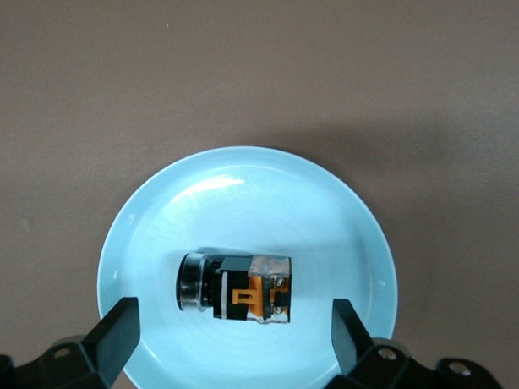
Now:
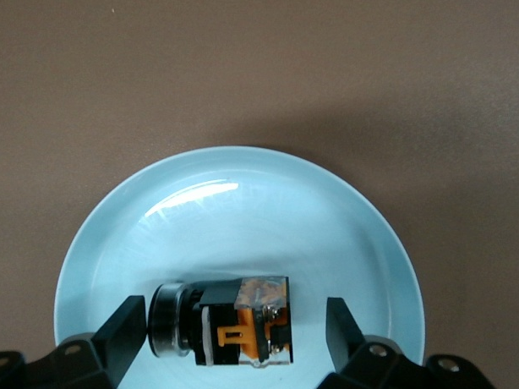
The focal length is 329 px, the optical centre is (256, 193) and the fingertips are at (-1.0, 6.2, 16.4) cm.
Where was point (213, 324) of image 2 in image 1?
[229, 286]
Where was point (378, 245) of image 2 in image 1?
[366, 239]
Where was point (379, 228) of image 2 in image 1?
[369, 225]
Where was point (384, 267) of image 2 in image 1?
[369, 258]
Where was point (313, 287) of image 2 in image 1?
[310, 267]
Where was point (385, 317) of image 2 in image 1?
[366, 298]
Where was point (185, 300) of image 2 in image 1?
[207, 267]
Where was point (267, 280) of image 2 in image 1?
[273, 258]
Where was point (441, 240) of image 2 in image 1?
[418, 240]
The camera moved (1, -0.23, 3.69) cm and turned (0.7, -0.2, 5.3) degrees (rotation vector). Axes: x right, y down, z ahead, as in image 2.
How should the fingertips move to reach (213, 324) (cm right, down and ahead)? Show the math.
Match in image 1: (229, 286)
Lens distortion: small
Without the rotation = (229, 286) rotated by (-0.7, 0.2, -5.3) degrees = (239, 292)
Disparity in y = 292 - 324 = -32 px
Pixels from centre = 292 - 193 = 99 px
Depth = (focal length * move down - pixels from centre * move ahead) / disparity = (329 * (-0.23) - 99 * 3.69) / (-32) = (-75.67 - 365.31) / (-32) = -440.98 / (-32) = 13.8 cm
Right of the camera = (x - centre x) * depth / focal length = (213 - 256) * 13.8 / 329 = -1.8 cm
Down from the camera = (y - centre y) * depth / focal length = (324 - 193) * 13.8 / 329 = 5.5 cm
Offset = (right, down, depth) - fingertips = (-1.8, 5.5, 13.8) - (-1.0, 6.2, 16.4) = (-0.8, -0.7, -2.6) cm
Between the fingers? maybe
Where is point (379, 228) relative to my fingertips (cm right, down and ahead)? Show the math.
Match in image 1: (369, 225)
Lens distortion: small, but the parallax is too slight for a reliable depth
Depth by eye ~ 15.5 cm
Right of the camera = (x - centre x) * depth / focal length = (379 - 256) * 15.5 / 329 = 5.8 cm
Down from the camera = (y - centre y) * depth / focal length = (228 - 193) * 15.5 / 329 = 1.6 cm
Offset = (right, down, depth) - fingertips = (5.8, 1.6, 15.5) - (-1.0, 6.2, 16.4) = (6.8, -4.6, -0.9) cm
Between the fingers? no
